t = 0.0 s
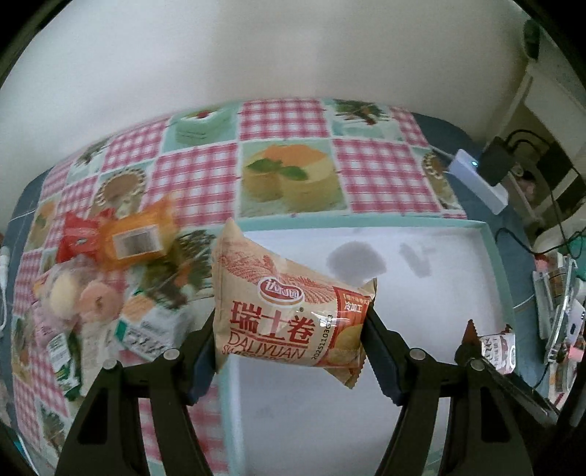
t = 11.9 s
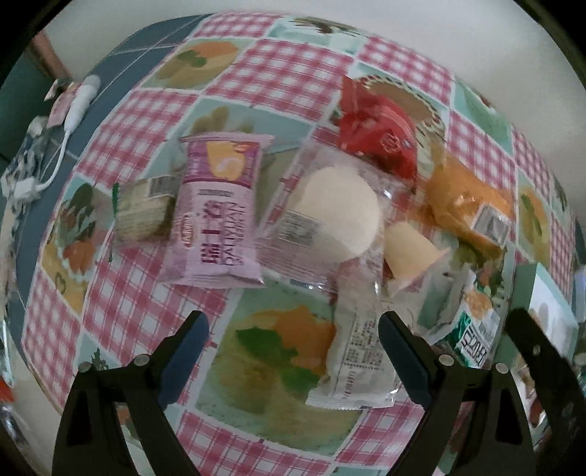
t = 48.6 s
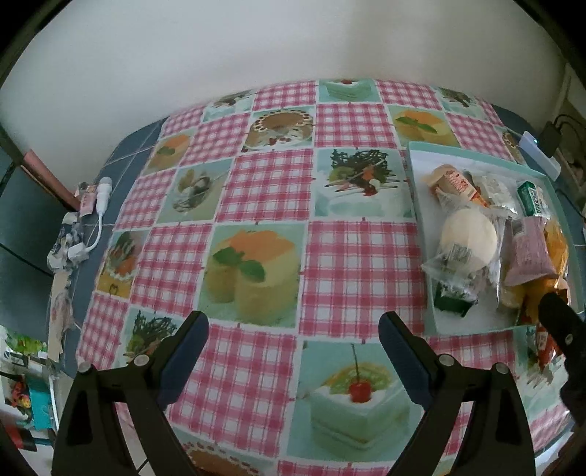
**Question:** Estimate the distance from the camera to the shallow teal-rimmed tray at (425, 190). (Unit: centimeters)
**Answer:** 23.8 centimeters

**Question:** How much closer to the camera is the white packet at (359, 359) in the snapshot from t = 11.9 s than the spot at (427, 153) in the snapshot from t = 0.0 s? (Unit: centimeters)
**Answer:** 16.4 centimeters

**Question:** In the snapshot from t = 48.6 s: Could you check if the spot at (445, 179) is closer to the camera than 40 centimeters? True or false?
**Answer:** true

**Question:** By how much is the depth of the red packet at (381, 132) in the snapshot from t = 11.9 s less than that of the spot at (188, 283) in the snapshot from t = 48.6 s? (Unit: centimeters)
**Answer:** 13.7 centimeters

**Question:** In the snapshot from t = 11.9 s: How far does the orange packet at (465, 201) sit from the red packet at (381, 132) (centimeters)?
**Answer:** 7.7 centimeters

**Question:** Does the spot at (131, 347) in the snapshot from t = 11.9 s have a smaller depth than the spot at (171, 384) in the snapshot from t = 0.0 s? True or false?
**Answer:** false

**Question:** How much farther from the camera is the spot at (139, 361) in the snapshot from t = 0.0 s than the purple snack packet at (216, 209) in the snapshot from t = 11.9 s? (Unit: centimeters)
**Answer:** 4.5 centimeters

